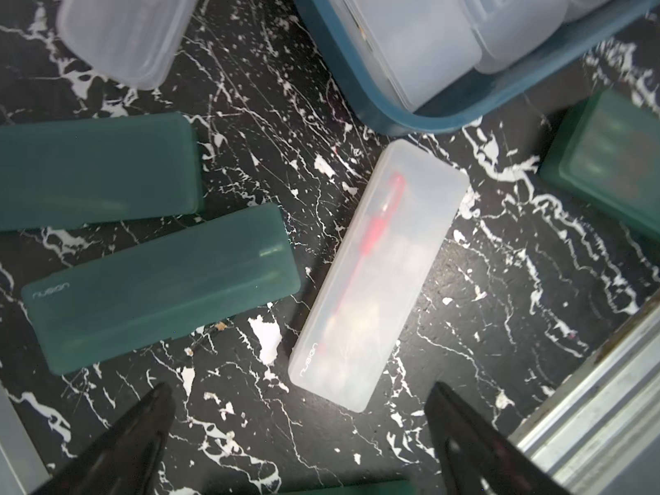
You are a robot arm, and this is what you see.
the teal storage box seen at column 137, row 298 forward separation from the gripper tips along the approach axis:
10 cm
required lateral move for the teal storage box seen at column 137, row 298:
left
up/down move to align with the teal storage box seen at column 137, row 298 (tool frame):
down 4 cm
